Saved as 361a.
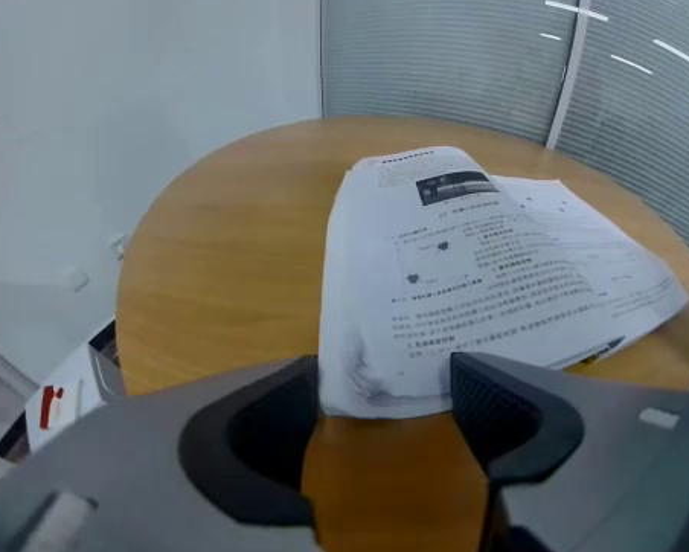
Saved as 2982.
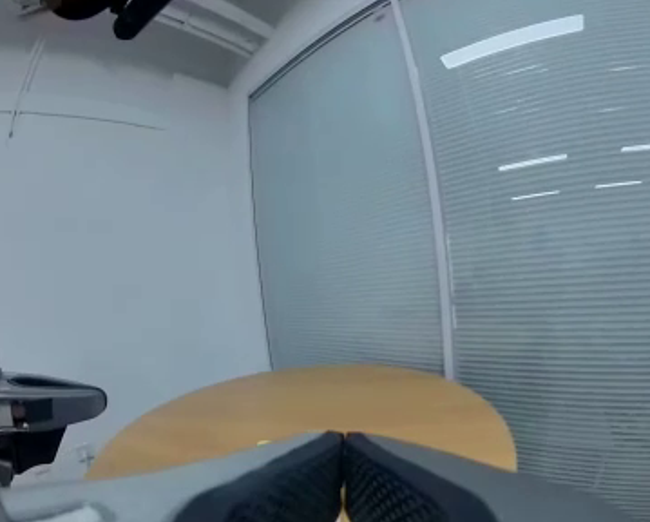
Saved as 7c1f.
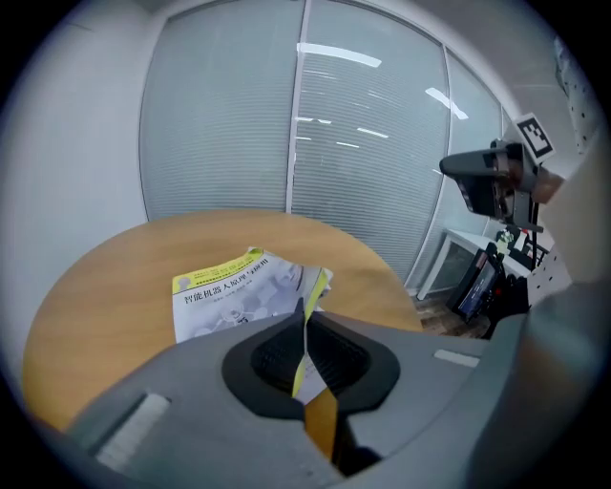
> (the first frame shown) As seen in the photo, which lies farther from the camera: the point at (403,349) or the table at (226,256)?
the table at (226,256)
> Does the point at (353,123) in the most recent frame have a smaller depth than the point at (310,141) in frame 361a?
no
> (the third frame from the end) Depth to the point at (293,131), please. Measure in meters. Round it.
about 0.51 m
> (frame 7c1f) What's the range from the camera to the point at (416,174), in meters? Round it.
about 0.78 m
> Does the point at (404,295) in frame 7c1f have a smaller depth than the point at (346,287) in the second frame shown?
yes
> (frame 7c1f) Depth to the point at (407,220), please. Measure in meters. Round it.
about 0.92 m
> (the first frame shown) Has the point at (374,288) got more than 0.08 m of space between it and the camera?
yes
